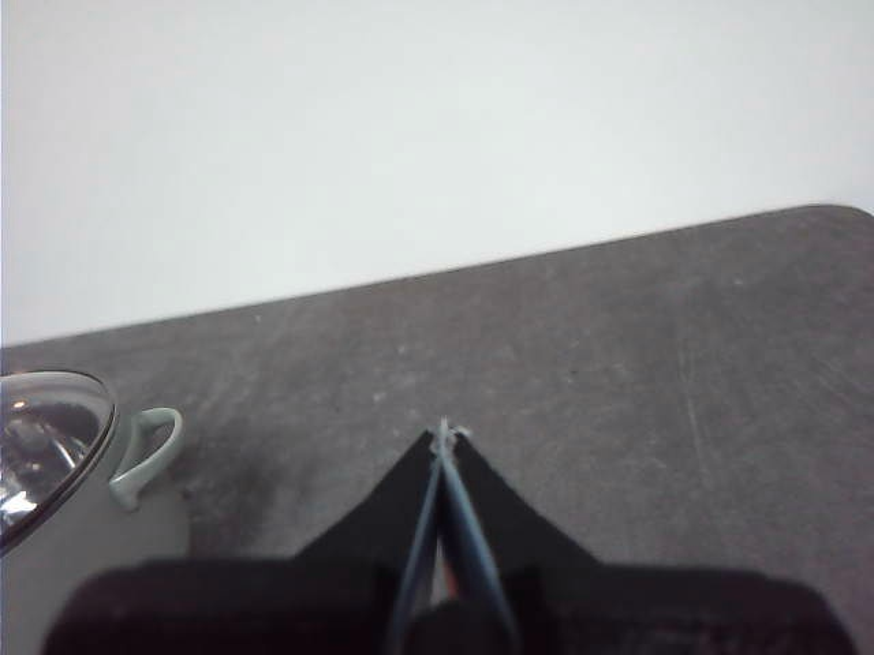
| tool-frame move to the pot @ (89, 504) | 0.196m left, 0.142m down, 0.166m forward |
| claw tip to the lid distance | 0.411m |
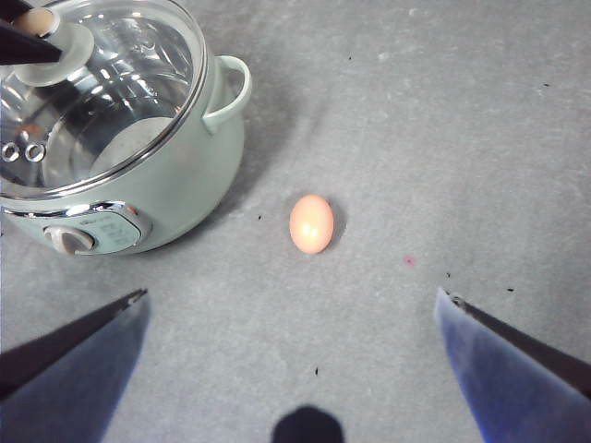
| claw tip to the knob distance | 0.294m |
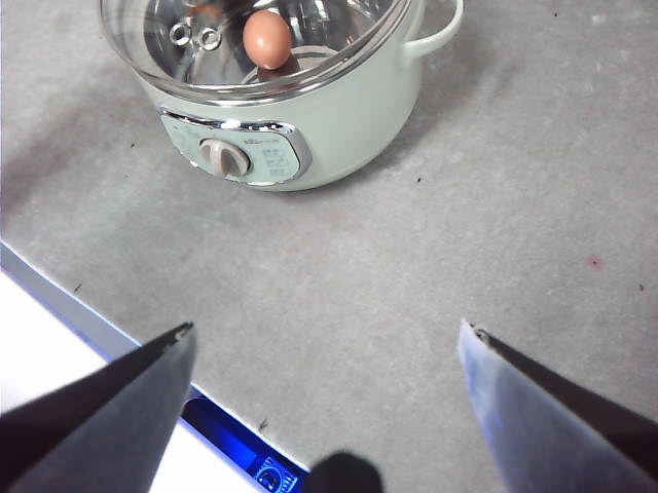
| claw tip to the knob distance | 0.253m |
